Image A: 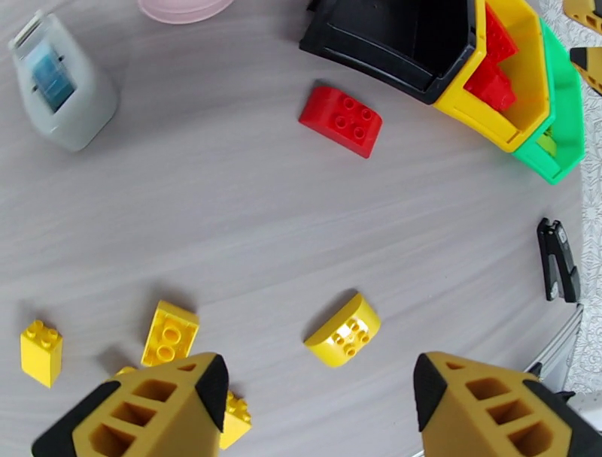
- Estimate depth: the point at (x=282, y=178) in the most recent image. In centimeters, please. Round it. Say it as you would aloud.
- twenty-three centimetres
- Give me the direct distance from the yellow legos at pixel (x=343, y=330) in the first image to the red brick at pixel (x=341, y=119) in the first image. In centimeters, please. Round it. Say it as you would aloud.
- sixteen centimetres
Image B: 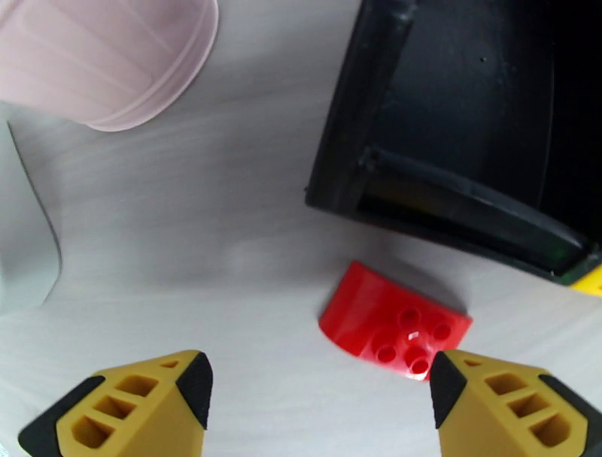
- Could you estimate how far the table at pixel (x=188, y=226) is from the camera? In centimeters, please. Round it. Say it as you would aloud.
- twelve centimetres
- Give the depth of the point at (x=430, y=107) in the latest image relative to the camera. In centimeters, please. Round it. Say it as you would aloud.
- twelve centimetres
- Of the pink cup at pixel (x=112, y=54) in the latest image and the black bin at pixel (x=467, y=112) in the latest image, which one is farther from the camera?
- the black bin
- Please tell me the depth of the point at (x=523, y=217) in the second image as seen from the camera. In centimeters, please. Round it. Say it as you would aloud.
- eight centimetres
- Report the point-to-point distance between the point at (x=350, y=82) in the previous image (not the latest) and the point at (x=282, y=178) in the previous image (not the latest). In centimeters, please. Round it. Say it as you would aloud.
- ten centimetres
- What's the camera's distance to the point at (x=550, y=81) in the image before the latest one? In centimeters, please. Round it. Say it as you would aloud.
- twenty-three centimetres
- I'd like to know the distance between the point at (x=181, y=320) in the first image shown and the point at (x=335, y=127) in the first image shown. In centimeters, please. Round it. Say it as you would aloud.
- seventeen centimetres
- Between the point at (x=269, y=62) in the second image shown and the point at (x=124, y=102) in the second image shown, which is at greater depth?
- the point at (x=269, y=62) in the second image shown
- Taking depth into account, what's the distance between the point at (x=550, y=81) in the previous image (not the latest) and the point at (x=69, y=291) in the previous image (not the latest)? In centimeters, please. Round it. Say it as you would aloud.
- forty-eight centimetres
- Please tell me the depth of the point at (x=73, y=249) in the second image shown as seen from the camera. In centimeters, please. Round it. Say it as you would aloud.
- twelve centimetres
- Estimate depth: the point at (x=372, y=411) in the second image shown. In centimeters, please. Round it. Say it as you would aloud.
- thirteen centimetres
